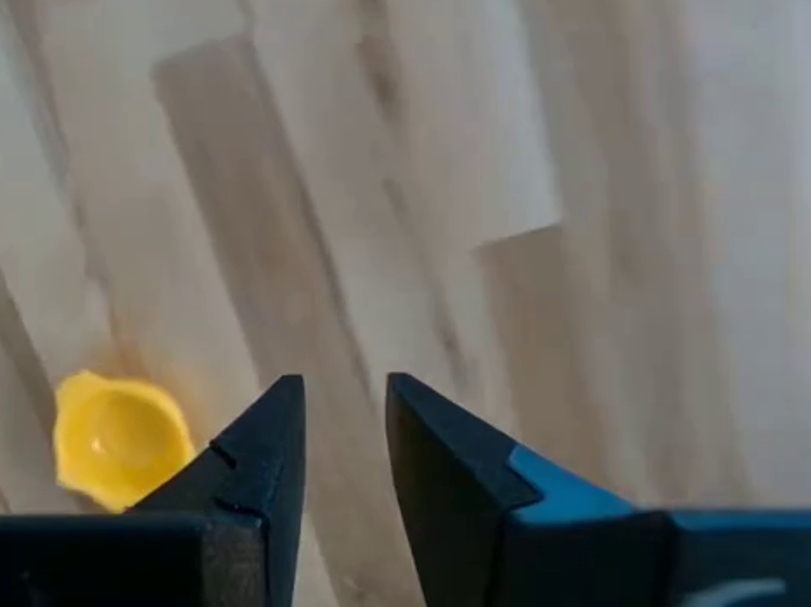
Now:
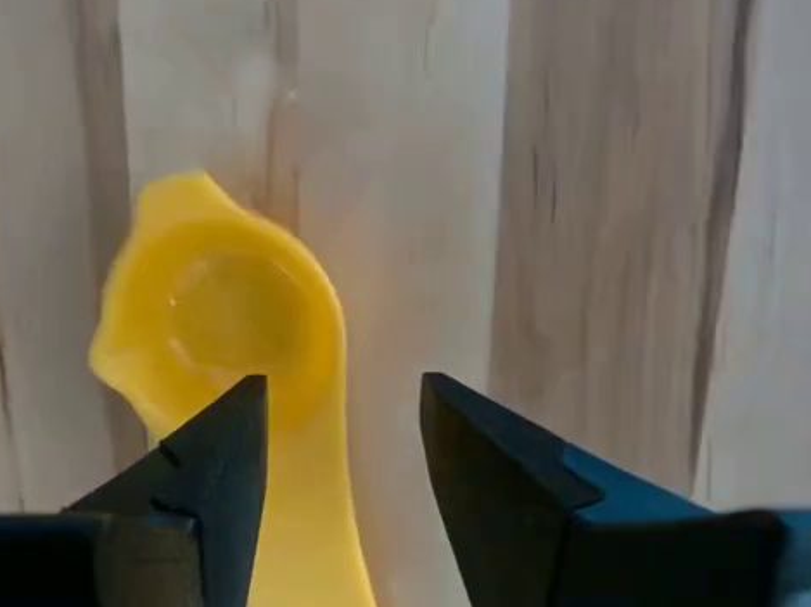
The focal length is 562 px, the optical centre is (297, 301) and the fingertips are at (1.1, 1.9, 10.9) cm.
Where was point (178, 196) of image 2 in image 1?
[80, 388]
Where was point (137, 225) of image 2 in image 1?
[61, 408]
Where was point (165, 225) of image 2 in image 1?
[77, 405]
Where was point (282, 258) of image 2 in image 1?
[147, 399]
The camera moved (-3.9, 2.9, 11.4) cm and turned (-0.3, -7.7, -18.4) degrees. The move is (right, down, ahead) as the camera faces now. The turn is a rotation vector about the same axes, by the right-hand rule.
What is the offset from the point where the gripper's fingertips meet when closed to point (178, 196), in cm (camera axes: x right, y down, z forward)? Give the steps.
Same point in image 1: (80, 388)
Lens distortion: small
Corrected for the turn = (80, 388) rotated by (0.3, 7.7, 18.4) degrees = (147, 323)
Shift in y = 323 - 196 = 127 px
Pixels from centre = 323 - 301 = 22 px
Depth = (focal length * move down - pixels from centre * move ahead) / shift = (562 * 2.9 - 22 * 11.4) / 127 = (1629.8 - 250.8) / 127 = 1379 / 127 = 10.9 cm
Right of the camera = (x - centre x) * depth / focal length = (178 - 297) * 10.9 / 562 = -2.3 cm
Down from the camera = (y - centre y) * depth / focal length = (196 - 301) * 10.9 / 562 = -2.0 cm
From the fingertips = (right, down, depth) - fingertips = (-2.3, -2.0, 10.9) - (1.1, 1.9, 10.9) = (-3.4, -3.9, 0.0) cm
Between the fingers? no
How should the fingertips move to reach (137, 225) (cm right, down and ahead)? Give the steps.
Same point in image 1: (61, 408)
Lens distortion: small
Corrected for the turn = (61, 408) rotated by (0.3, 7.7, 18.4) degrees = (125, 336)
Shift in y = 336 - 225 = 111 px
Pixels from centre = 336 - 301 = 35 px
Depth = (focal length * move down - pixels from centre * move ahead) / shift = (562 * 2.9 - 35 * 11.4) / 111 = (1629.8 - 399) / 111 = 1230.8 / 111 = 11.1 cm
Right of the camera = (x - centre x) * depth / focal length = (137 - 297) * 11.1 / 562 = -3.2 cm
Down from the camera = (y - centre y) * depth / focal length = (225 - 301) * 11.1 / 562 = -1.5 cm
From the fingertips = (right, down, depth) - fingertips = (-3.2, -1.5, 11.1) - (1.1, 1.9, 10.9) = (-4.3, -3.4, 0.2) cm
Between the fingers? no
